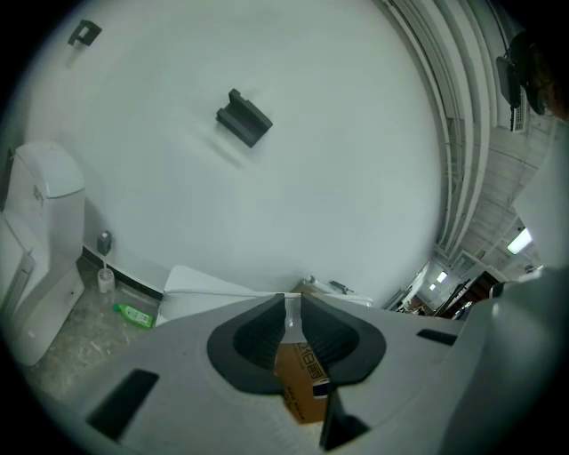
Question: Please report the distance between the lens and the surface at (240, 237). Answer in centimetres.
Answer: About 59.5 cm.

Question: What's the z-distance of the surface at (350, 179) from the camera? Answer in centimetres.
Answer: Depth: 64.9 cm.

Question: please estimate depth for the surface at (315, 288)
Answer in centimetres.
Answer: 80.6 cm or so.

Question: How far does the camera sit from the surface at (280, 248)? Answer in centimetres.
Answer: I'd estimate 70.2 cm.

